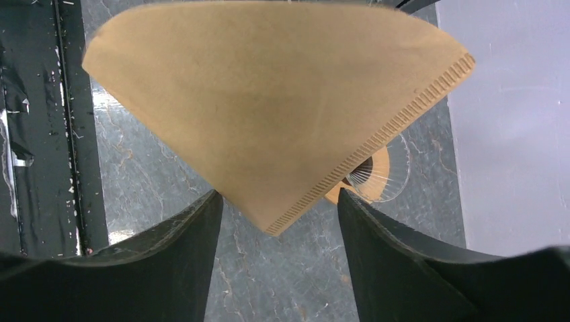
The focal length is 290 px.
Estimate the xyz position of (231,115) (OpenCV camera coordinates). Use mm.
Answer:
(-21, -19, 118)

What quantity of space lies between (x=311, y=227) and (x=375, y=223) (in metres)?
0.429

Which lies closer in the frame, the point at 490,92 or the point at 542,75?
the point at 542,75

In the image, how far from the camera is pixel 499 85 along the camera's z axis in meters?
0.572

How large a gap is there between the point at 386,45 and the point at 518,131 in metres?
0.612

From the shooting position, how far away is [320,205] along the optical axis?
20.69 inches

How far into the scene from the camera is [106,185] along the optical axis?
1.315 feet

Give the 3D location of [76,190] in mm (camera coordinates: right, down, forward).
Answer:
(-281, 40, 390)

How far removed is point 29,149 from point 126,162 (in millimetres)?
113

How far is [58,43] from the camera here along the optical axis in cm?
39.0

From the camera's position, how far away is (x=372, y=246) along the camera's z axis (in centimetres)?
9.6

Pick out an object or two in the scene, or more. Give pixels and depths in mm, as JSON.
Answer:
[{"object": "dripper", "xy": [380, 172], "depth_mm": 398}]

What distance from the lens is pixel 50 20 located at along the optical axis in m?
0.386

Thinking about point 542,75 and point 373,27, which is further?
point 542,75

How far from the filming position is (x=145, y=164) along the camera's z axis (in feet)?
1.382

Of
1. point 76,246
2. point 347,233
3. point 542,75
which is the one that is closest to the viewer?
point 347,233

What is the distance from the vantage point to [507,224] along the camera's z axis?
58.5 centimetres

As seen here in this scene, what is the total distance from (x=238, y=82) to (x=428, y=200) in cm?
62.2
